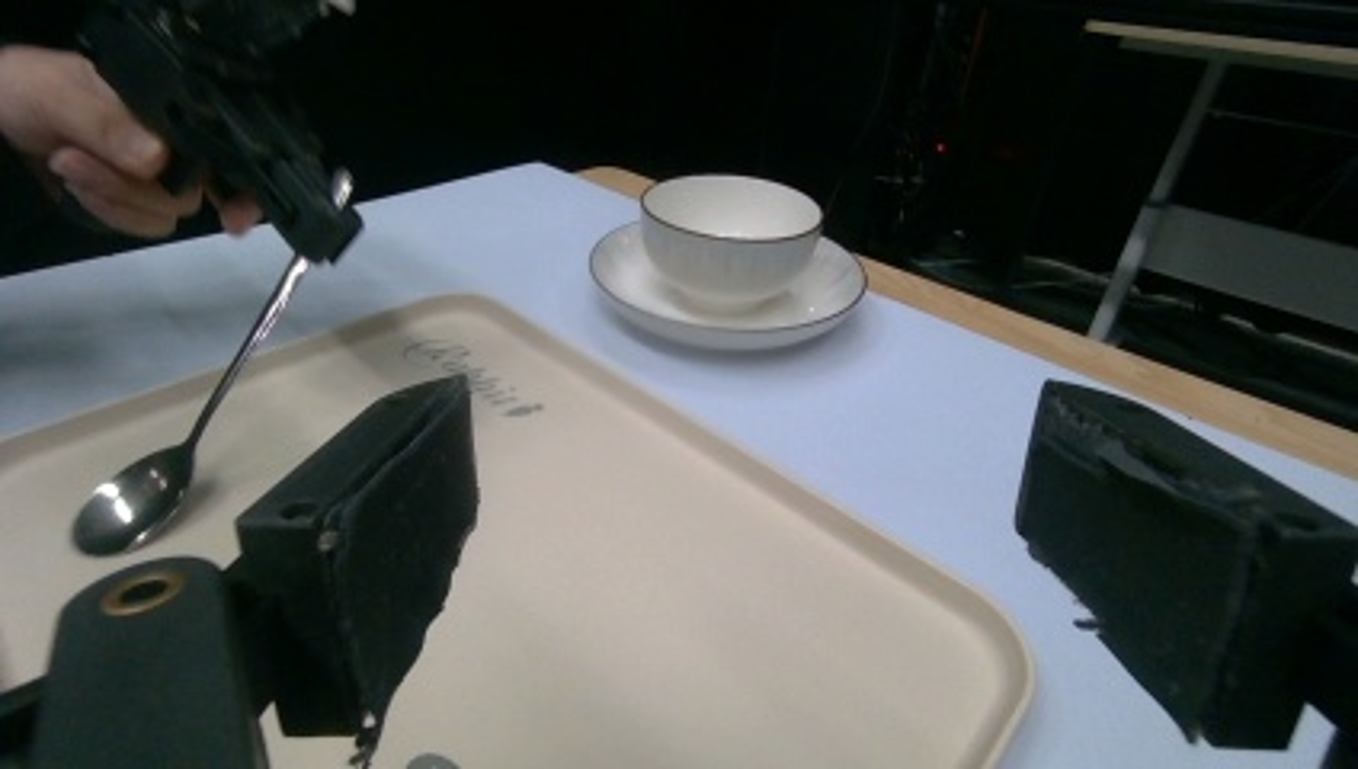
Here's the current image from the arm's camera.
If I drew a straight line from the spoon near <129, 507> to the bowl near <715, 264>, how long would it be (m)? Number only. 0.298
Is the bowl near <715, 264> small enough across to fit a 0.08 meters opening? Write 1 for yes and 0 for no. 0
